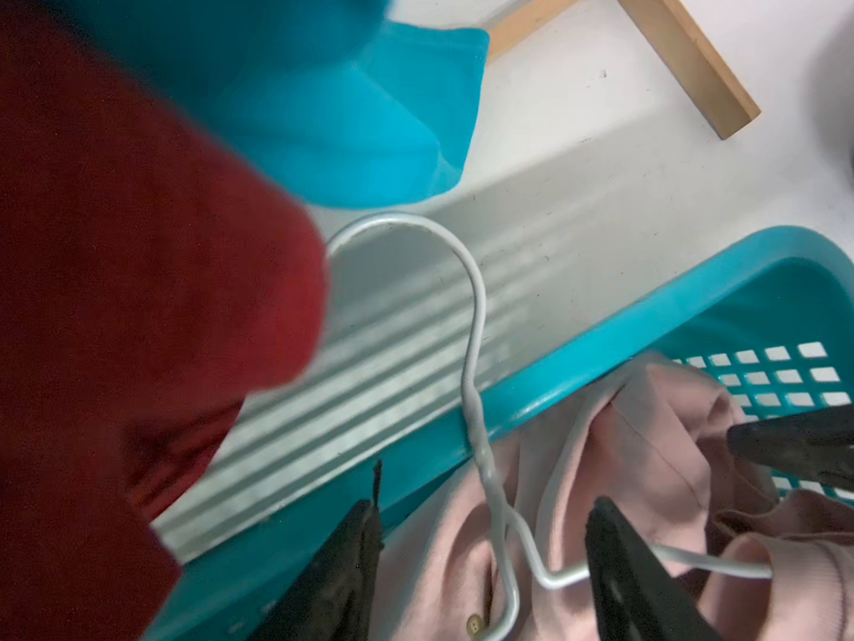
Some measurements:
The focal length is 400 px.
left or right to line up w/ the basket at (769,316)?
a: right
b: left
a
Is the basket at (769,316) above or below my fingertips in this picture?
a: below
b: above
b
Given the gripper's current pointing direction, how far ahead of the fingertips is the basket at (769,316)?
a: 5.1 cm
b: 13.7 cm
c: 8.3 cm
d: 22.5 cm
c
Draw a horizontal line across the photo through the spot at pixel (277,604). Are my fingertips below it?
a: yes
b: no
b
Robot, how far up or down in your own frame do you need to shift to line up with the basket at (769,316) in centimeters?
0.5 cm up
